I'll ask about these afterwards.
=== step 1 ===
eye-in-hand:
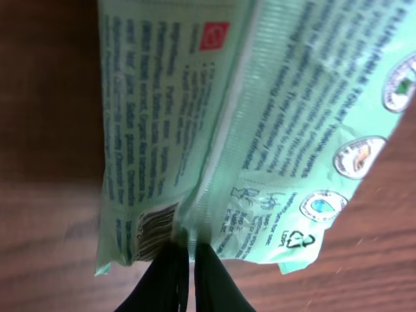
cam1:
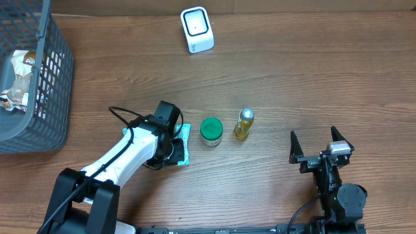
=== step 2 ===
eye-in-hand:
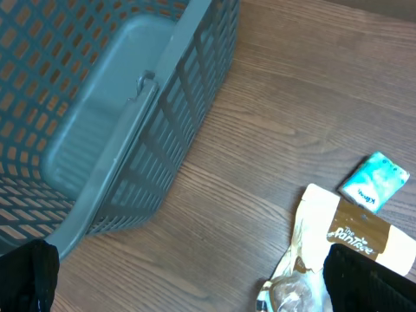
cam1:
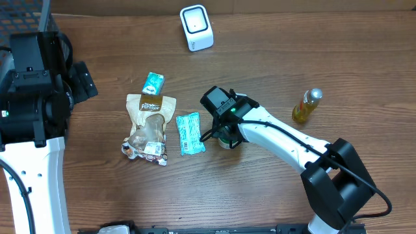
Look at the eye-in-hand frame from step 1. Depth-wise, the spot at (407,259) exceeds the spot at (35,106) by 2.5 inches.
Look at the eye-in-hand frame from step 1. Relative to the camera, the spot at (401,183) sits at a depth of 4.5 inches.
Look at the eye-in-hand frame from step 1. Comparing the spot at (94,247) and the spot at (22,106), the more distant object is the spot at (94,247).
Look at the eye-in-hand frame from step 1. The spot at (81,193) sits 3.6 inches from the camera.
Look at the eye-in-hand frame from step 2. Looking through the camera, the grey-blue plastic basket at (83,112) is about 19.3 inches away.
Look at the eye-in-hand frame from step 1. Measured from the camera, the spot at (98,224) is 3.8 inches away.
